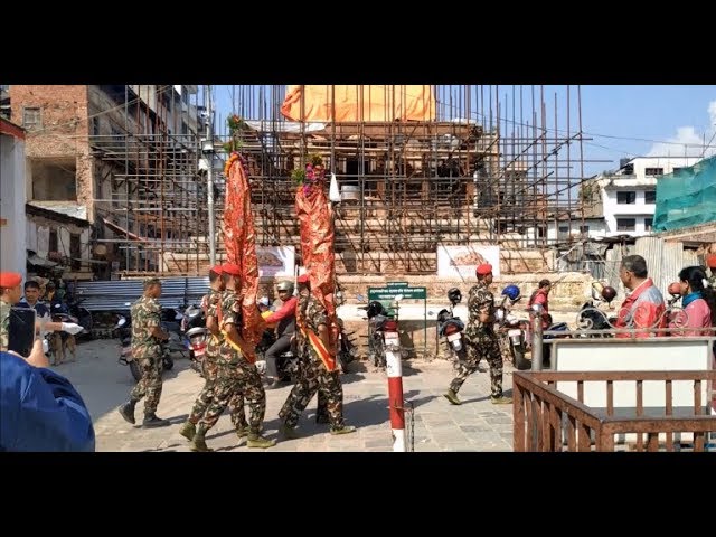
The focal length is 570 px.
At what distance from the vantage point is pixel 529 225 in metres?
20.8

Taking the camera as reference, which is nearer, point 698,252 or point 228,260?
point 228,260

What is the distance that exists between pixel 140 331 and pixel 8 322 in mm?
2587

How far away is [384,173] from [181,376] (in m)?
10.6

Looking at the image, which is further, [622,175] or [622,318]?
[622,175]

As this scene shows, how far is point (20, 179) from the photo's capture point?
12.7 metres

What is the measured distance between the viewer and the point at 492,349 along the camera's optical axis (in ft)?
21.9

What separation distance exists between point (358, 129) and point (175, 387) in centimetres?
1141

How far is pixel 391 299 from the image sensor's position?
361 inches

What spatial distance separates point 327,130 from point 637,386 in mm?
15006

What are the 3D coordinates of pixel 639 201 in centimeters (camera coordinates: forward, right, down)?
(4194, 2069, -489)

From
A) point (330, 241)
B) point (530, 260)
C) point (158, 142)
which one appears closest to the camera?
point (330, 241)

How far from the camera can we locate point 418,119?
18984mm

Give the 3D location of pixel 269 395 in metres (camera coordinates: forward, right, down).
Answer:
(7.48, -1.17, 1.66)

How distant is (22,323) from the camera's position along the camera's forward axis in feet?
13.4

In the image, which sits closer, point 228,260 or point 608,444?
point 608,444

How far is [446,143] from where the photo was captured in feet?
59.2

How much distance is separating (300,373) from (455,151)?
1322cm

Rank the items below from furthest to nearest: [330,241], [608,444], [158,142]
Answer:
[158,142] > [330,241] > [608,444]

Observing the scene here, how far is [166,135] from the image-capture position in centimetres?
1756

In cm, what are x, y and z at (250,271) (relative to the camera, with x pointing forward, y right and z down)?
(576, -109, 3)

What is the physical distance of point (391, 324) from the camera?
21.2ft

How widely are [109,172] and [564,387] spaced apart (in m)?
24.7
